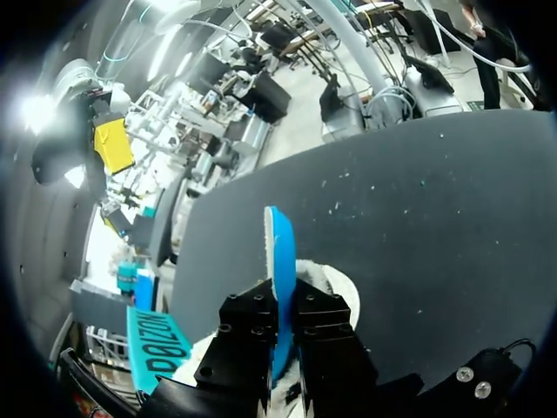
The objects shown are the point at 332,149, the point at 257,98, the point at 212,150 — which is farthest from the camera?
the point at 212,150

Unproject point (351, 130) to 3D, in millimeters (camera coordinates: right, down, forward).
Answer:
(325, -432, 820)

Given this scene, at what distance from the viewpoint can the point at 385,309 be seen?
0.124 m

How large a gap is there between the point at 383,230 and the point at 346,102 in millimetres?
998

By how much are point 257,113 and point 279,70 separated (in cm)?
220.7

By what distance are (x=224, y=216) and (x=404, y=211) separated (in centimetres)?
32.9

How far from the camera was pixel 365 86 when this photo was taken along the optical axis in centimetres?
129.2

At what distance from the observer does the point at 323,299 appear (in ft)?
0.297

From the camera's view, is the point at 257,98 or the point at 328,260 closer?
the point at 328,260

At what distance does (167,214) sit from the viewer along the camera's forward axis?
1.019 m

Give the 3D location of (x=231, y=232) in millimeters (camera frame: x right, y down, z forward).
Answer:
(-102, 31, 331)

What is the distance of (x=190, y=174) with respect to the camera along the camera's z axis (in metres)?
1.125

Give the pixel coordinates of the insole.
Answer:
(282, 260)

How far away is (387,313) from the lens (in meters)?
0.121

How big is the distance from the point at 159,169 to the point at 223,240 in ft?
17.445

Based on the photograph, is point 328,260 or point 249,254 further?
point 249,254

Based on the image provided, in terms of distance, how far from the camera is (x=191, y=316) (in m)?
0.350

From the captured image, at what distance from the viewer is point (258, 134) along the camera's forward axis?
74.68 inches
